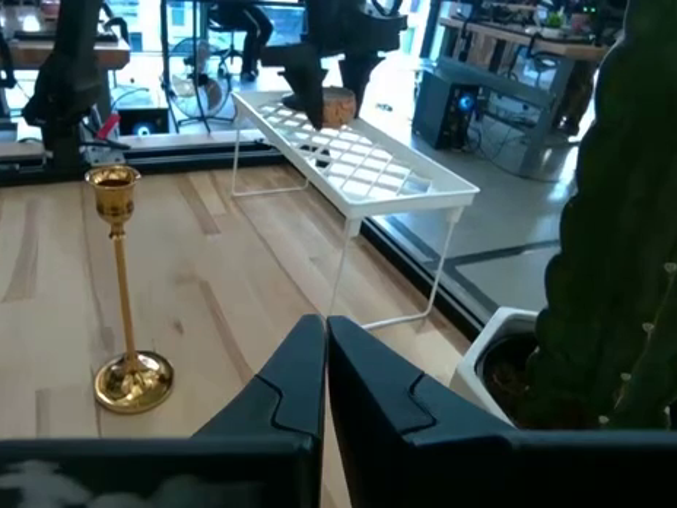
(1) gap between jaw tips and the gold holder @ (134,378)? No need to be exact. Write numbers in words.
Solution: thirty-two centimetres
